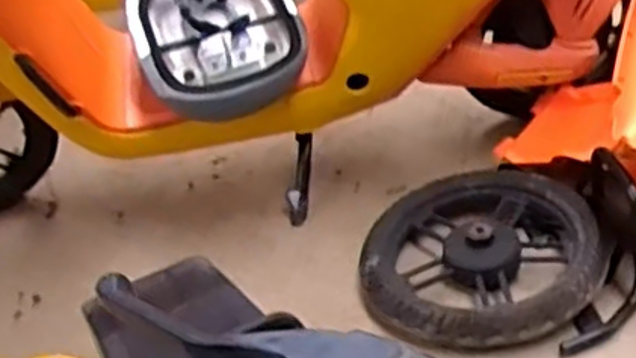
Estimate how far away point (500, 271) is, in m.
1.331
